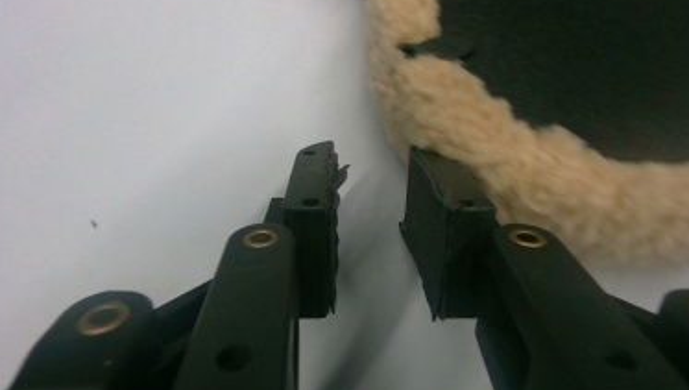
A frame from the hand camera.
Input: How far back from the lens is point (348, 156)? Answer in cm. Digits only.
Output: 11.8
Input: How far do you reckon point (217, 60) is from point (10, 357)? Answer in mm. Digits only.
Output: 99
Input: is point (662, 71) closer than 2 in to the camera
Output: No
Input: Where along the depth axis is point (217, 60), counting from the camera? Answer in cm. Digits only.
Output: 13.5
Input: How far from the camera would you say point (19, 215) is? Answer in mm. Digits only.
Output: 110
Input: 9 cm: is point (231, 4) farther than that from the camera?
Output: Yes
